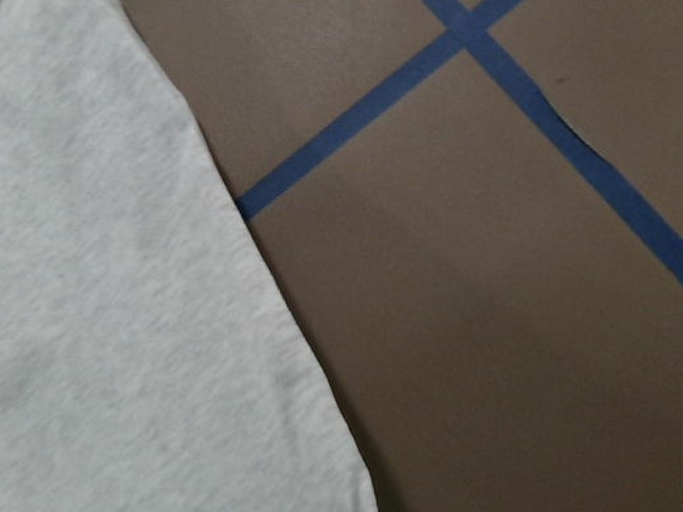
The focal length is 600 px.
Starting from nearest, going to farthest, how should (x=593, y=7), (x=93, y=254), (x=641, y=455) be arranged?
(x=641, y=455) → (x=593, y=7) → (x=93, y=254)

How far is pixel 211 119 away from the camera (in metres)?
0.239

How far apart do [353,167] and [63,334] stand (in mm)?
131

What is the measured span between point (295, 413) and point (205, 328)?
0.154 feet

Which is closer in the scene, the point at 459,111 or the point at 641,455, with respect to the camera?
the point at 641,455

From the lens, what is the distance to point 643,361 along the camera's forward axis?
196 millimetres

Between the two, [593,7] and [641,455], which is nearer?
[641,455]

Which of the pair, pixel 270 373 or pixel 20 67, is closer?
pixel 270 373

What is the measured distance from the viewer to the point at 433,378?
20.9cm

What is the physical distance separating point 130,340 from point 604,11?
21.2 centimetres

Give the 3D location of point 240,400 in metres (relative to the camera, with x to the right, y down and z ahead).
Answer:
(-0.036, 0.052, 0.215)

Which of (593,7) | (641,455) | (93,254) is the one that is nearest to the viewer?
(641,455)

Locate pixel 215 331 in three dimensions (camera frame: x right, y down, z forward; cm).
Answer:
(-4.7, 2.8, 22.3)

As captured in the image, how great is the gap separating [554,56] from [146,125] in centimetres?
15.8

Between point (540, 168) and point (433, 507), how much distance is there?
0.397 feet

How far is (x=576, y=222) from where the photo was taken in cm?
20.6

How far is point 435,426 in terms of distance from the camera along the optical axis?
0.206m

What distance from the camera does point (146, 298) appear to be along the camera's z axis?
230 mm

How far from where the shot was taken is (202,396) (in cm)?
21.9

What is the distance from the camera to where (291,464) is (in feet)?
0.674

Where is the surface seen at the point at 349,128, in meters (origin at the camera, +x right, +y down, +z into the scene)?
(0.003, -0.048, 0.227)

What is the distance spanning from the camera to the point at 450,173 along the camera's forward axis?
217 millimetres

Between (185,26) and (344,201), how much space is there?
0.103 m
